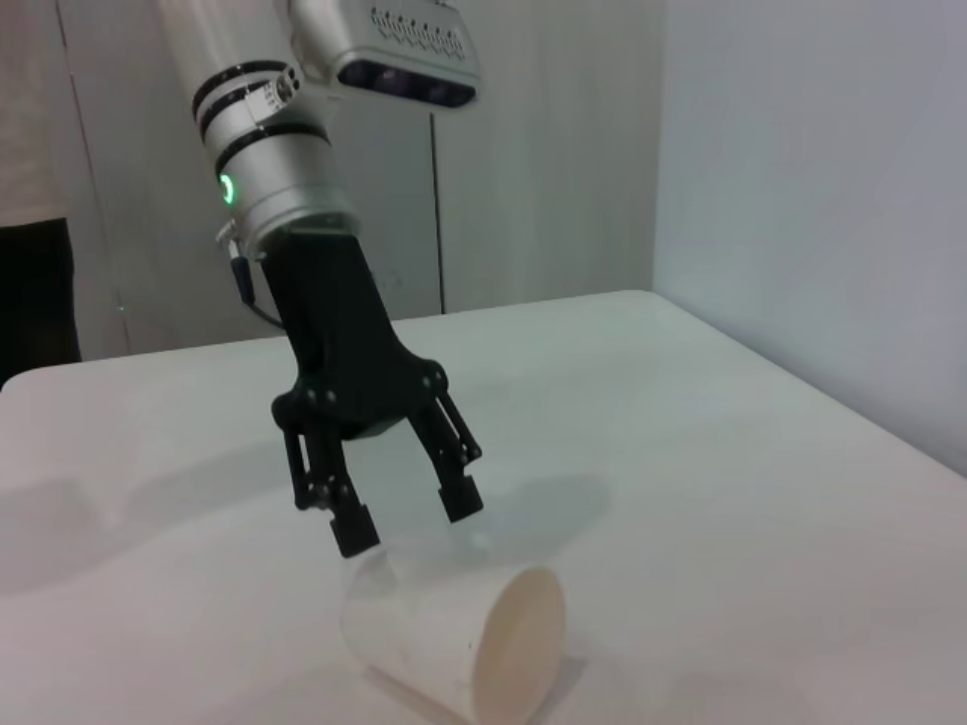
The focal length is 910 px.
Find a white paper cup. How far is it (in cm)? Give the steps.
Position in the image: (444, 620)
Opposite edges: (344, 632), (560, 649)
Size in the image = √((560 - 344)² + (649 - 632)²) = 217 px
Physical size ≈ 10.9 cm
Distance = focal length × physical size / size in the image = 910 × 10.9 / 217 = 45.7 cm
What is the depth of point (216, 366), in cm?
86.3
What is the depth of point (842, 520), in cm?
60.5
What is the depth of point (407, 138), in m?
1.764
